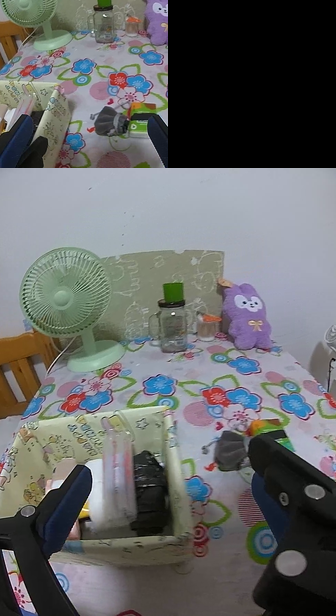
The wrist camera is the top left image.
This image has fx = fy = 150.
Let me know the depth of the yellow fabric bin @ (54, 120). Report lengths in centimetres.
22.5 cm.

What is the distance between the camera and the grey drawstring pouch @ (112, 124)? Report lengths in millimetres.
258 mm.

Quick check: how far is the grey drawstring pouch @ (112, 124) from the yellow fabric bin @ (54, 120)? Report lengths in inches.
4.0 in.

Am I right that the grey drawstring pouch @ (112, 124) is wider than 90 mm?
Nope.

